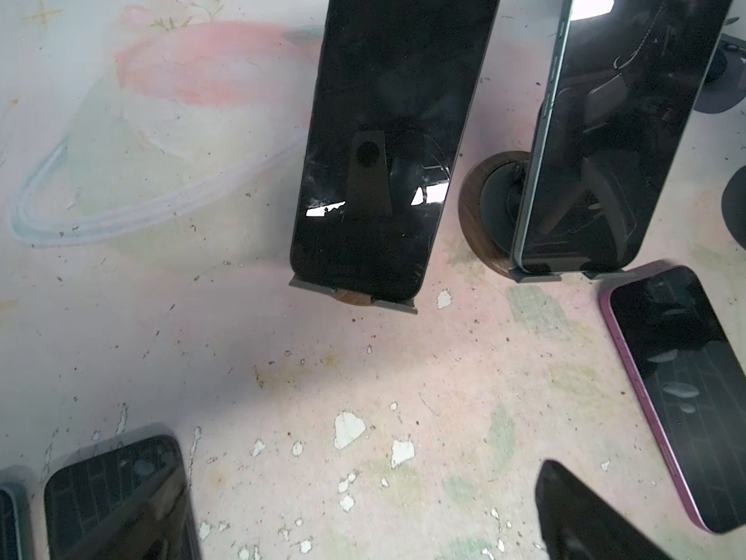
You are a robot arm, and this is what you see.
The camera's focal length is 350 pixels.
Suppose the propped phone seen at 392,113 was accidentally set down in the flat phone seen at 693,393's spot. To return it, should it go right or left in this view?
left
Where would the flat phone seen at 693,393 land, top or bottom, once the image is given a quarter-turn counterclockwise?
top
